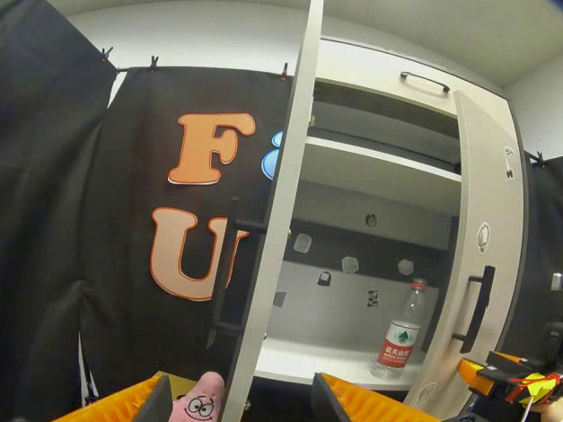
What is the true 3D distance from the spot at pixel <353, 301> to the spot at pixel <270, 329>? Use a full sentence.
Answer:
The actual distance between the spot at pixel <353, 301> and the spot at pixel <270, 329> is close to 9.4 in.
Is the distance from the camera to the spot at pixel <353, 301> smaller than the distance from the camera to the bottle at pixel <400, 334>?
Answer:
No.
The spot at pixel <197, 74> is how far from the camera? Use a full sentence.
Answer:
From the viewpoint of this photo, the spot at pixel <197, 74> is 40.7 in away.
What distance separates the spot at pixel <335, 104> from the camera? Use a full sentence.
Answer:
The distance between the camera and the spot at pixel <335, 104> comes out to 24.9 in.
